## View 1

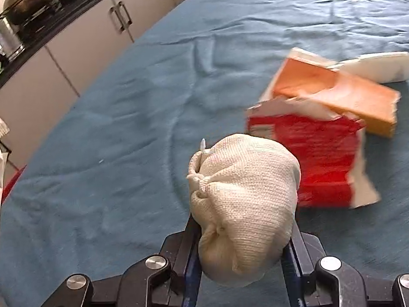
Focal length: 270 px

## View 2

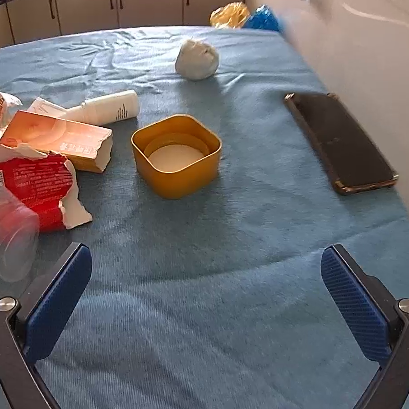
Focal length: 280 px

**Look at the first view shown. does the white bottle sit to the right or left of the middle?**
Right.

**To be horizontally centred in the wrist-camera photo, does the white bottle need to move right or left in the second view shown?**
Right.

